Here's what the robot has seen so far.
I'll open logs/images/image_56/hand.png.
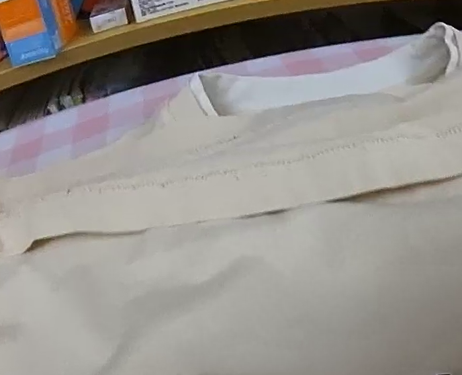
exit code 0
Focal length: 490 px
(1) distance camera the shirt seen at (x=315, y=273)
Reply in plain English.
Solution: 19.4 centimeters or so.
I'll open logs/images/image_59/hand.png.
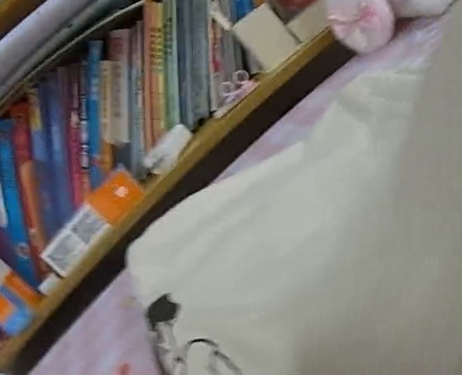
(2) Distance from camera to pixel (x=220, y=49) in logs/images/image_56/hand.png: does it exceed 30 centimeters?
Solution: yes
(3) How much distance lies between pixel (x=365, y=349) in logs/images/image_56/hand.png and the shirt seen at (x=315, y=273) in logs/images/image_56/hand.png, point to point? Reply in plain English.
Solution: Around 4.1 centimeters.
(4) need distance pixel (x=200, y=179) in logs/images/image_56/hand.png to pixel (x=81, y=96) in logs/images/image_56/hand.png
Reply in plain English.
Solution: Straight line: 24.6 centimeters.
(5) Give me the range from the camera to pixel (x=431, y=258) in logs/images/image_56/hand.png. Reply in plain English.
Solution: I'd estimate 18.8 centimeters.
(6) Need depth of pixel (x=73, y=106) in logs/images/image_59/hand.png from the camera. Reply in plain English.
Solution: Looks like 59.1 centimeters.
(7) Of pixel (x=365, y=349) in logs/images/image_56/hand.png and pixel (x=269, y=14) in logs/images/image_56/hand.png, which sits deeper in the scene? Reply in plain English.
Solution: Pixel (x=269, y=14) in logs/images/image_56/hand.png is further away.
